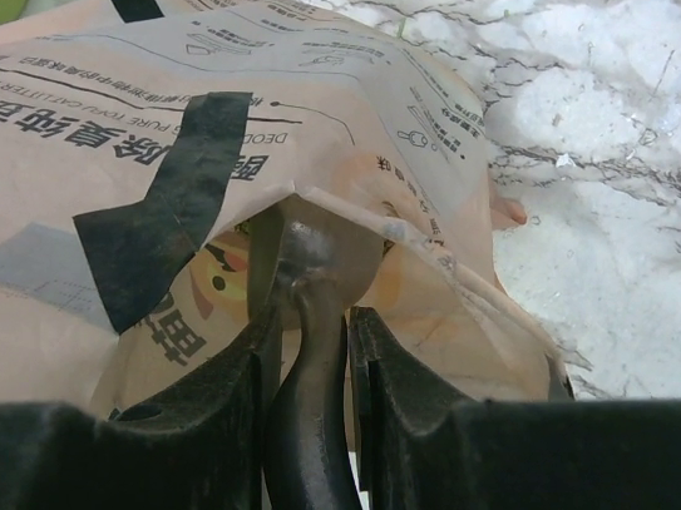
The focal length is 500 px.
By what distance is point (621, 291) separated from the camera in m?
0.290

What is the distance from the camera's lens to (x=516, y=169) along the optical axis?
0.939 ft

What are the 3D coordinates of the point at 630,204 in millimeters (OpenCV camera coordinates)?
(164, -28, 276)

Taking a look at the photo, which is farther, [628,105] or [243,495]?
[628,105]

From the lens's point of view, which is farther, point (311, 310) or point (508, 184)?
point (508, 184)

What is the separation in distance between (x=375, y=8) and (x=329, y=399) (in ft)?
0.806

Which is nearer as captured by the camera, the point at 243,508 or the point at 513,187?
the point at 243,508

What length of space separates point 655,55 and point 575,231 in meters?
0.100

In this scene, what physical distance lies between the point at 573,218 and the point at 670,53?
9.7 cm

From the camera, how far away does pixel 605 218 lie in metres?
0.282

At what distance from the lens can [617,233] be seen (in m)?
0.282

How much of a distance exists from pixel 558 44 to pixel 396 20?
89 mm

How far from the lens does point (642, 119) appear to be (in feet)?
0.864

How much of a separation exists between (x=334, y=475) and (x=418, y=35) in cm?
25.5

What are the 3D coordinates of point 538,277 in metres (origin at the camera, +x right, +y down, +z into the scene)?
(0.121, 0.014, 0.300)

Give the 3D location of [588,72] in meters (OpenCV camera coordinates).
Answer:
(0.134, -0.099, 0.264)

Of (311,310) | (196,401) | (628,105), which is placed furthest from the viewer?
(628,105)

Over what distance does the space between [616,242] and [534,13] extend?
0.447ft

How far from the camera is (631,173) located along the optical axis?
0.272 metres

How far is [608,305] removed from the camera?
0.294 metres

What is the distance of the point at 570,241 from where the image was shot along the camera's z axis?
29.0 cm

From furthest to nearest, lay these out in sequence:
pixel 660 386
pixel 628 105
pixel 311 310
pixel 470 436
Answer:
pixel 660 386 > pixel 628 105 > pixel 311 310 > pixel 470 436

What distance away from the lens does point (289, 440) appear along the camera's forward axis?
98 mm
